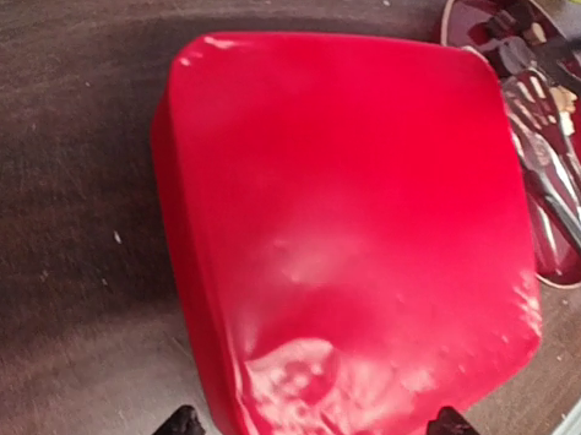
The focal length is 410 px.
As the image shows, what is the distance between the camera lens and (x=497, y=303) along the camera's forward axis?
188 millimetres

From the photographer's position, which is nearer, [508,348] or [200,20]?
[508,348]

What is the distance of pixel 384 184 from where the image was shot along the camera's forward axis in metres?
0.17

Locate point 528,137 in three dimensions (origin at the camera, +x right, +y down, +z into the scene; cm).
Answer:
(18.9, -6.4, 28.7)

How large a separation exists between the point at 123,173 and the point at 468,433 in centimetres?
17.6

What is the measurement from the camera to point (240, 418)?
0.13m

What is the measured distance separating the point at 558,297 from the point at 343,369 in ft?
0.97

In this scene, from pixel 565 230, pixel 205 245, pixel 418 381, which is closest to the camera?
pixel 205 245

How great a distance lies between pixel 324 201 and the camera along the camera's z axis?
6.09 inches

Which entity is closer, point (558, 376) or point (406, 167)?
point (406, 167)

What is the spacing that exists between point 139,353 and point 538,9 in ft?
1.56

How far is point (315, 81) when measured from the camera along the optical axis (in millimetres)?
161

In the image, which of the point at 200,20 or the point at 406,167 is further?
the point at 200,20

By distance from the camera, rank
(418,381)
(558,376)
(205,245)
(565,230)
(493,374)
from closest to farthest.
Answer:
(205,245)
(418,381)
(493,374)
(565,230)
(558,376)

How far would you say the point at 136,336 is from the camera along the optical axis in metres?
0.18

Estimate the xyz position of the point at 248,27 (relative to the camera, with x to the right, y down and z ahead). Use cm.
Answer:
(-2.6, -11.2, 22.6)

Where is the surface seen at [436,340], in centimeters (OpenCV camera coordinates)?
(6.4, 5.4, 16.8)

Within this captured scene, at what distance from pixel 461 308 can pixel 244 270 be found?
4.13 inches

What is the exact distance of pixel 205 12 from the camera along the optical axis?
0.707 ft

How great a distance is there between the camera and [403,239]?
16.8cm

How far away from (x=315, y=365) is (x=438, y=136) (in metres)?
0.12

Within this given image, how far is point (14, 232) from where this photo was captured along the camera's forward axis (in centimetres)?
16.0

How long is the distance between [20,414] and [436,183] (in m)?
0.22
